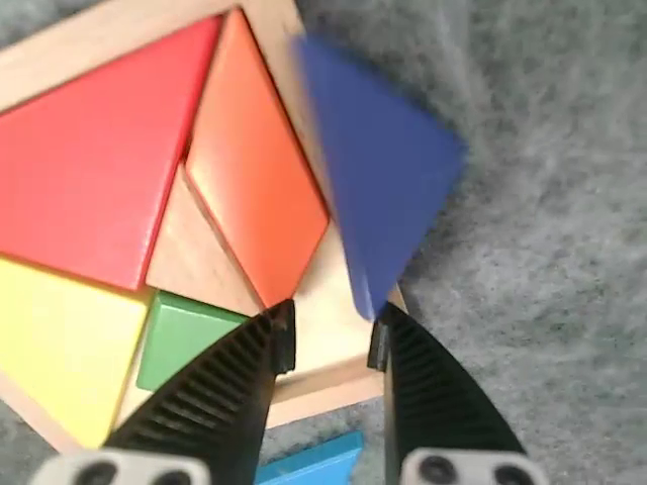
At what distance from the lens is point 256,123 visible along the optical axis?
9.9 centimetres

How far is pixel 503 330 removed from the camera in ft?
0.461

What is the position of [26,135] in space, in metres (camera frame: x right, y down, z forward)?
(-0.062, -0.021, 0.098)

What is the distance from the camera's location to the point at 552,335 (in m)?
0.141

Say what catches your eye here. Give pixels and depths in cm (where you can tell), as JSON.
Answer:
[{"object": "square wooden tray", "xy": [324, 388], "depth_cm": 14.0}, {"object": "dark blue triangle", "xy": [379, 193]}]

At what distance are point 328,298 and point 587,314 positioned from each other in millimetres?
78

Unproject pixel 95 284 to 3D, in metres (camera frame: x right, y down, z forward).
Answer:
(-0.056, 0.012, 0.115)

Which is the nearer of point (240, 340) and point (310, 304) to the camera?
point (240, 340)

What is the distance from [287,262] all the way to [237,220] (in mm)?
17

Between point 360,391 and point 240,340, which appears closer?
point 240,340

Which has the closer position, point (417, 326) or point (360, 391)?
point (417, 326)

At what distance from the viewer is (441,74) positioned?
10.4 cm

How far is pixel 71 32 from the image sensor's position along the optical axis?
8.9 cm

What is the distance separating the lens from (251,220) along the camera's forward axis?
0.111 metres

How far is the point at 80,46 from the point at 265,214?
0.166 feet

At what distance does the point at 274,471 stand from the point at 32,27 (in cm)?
15.4

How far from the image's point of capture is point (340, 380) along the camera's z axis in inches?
5.47

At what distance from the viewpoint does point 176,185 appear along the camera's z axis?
0.105 meters
